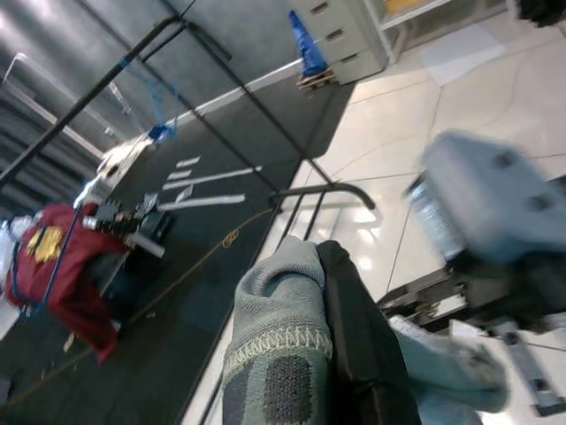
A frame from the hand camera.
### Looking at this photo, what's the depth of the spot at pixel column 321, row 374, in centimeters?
6.5 centimeters

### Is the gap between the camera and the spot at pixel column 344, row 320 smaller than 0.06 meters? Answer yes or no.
no

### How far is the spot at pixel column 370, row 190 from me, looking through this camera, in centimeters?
129.7 centimeters

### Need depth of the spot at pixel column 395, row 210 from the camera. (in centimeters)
117.9 centimeters

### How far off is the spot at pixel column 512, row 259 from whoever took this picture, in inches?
5.5 inches

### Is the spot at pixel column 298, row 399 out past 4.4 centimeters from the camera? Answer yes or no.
yes

